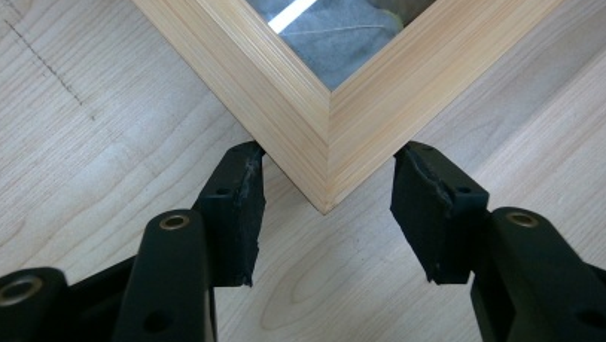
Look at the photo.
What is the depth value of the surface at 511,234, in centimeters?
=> Close to 6.6 cm.
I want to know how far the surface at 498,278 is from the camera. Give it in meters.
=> Close to 0.068 m.
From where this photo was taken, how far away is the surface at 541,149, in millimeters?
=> About 178 mm.
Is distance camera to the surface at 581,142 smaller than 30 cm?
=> Yes
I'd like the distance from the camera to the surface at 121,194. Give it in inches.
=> 6.9 in or so.
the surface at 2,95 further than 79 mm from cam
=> Yes
